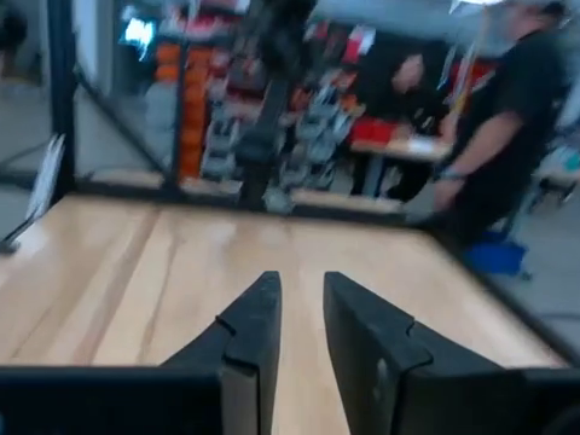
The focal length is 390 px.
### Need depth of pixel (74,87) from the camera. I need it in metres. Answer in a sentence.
The camera sees pixel (74,87) at a depth of 0.652 m.

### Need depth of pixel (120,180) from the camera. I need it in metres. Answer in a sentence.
The camera sees pixel (120,180) at a depth of 0.765 m.

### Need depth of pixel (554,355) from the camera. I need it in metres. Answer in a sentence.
The camera sees pixel (554,355) at a depth of 0.506 m.

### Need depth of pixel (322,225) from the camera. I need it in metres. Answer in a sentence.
The camera sees pixel (322,225) at a depth of 0.790 m.

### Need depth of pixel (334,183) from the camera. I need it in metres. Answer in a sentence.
The camera sees pixel (334,183) at a depth of 2.529 m.

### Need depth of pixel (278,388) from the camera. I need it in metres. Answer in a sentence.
The camera sees pixel (278,388) at a depth of 0.371 m.

